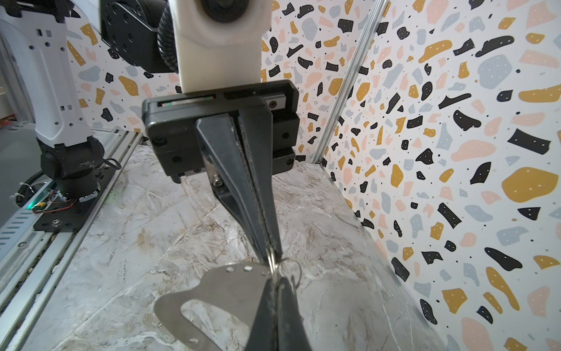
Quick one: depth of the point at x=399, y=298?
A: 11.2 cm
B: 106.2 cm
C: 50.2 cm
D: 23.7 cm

C: 50.2 cm

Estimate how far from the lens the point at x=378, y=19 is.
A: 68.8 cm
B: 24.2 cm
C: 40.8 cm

A: 68.8 cm

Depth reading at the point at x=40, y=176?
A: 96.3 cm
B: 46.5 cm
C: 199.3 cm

B: 46.5 cm

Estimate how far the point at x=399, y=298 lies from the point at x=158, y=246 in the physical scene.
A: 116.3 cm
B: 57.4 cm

B: 57.4 cm

